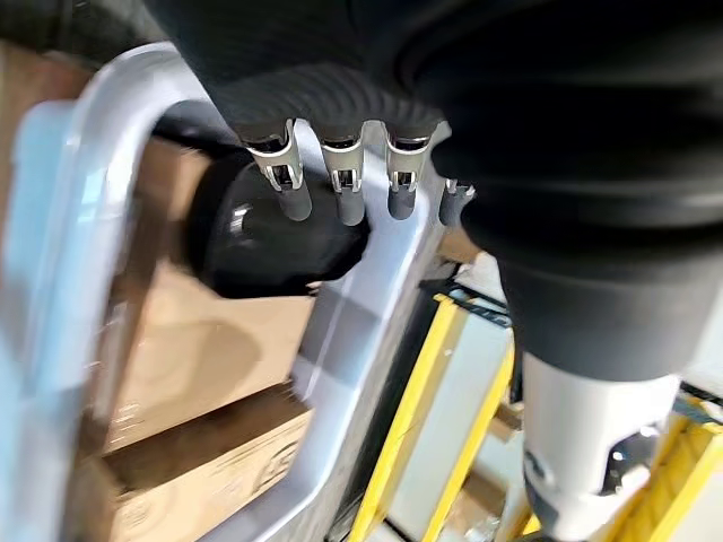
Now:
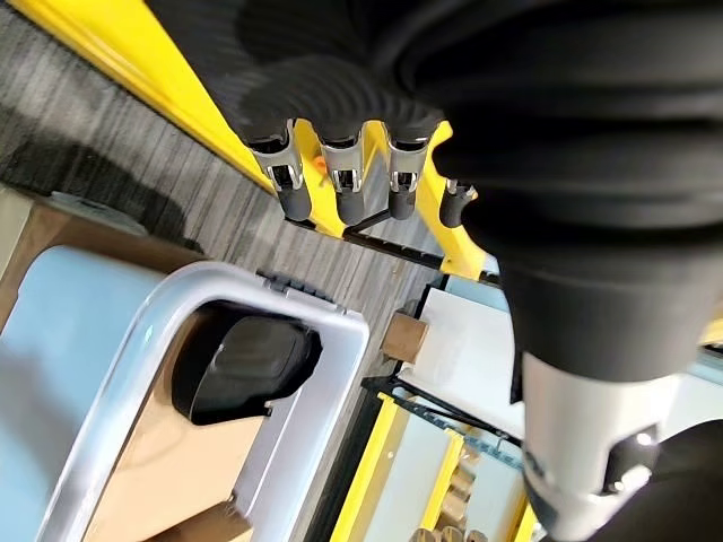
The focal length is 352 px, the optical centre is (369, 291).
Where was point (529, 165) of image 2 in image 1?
on the gripper
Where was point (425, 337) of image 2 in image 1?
hidden
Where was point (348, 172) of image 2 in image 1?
on the gripper
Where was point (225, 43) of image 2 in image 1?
on the gripper
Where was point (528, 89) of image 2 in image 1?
on the gripper
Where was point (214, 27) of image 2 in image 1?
on the gripper
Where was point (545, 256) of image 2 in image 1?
on the gripper
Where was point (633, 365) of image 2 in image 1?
on the gripper
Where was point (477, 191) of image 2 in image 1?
on the gripper
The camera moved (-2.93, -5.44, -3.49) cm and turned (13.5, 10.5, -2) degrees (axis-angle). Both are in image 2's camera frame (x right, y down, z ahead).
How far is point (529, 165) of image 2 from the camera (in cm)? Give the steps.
Same point in image 1: it moves with the camera, so can't triangulate
Depth ≈ 5.0 cm
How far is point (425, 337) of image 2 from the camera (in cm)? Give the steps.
Same point in image 1: hidden, so can't triangulate
Depth ≈ 129.7 cm
